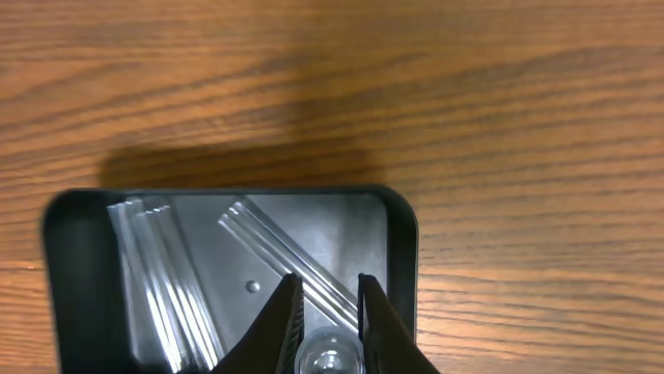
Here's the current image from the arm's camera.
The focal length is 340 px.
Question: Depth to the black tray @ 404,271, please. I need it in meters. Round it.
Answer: 0.18

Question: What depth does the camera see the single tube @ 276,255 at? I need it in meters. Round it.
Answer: 0.20

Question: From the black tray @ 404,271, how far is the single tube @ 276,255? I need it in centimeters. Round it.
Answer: 8

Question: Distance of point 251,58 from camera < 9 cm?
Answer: no

